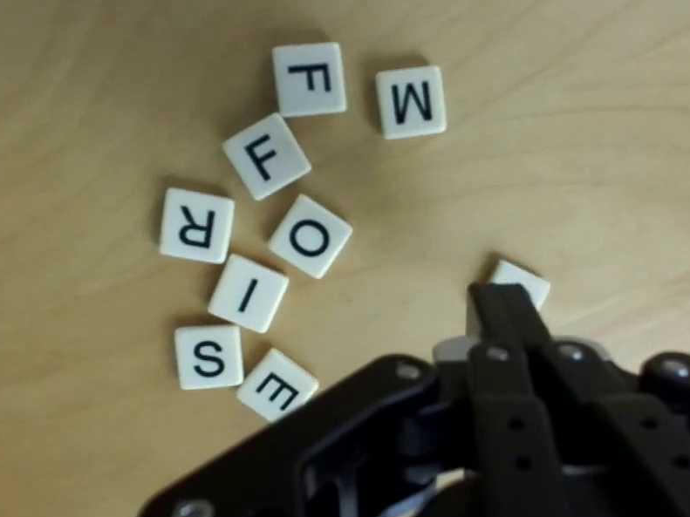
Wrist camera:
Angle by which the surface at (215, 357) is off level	0°
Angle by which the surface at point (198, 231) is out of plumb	90°
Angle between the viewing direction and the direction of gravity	14°
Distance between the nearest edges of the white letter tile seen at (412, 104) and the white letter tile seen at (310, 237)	1 inch
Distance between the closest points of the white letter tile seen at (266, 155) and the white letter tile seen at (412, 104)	1 inch
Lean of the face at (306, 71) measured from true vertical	88°
